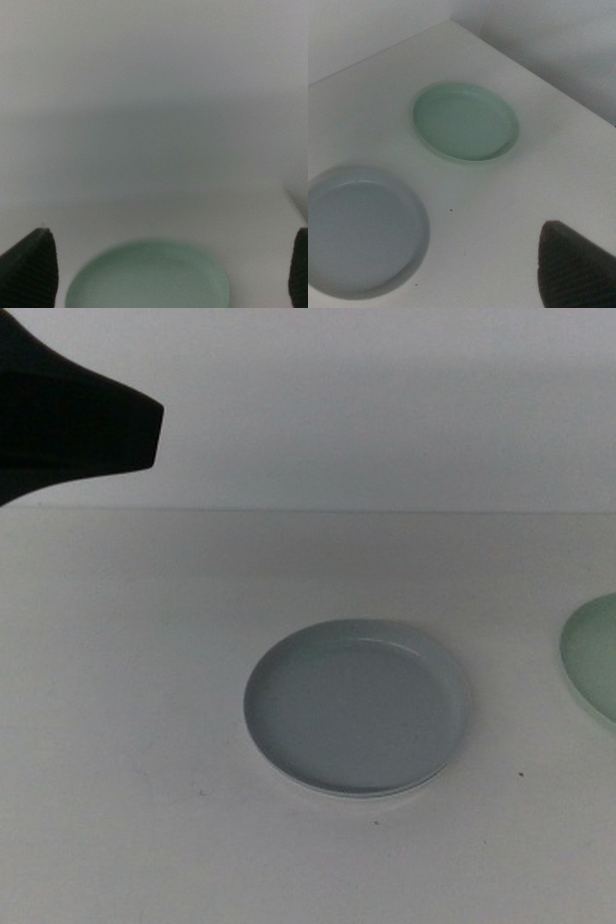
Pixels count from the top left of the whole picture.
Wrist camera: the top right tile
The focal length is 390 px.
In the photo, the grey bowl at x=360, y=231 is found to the left of the gripper.
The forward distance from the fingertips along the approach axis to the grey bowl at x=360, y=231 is 0.351 meters.
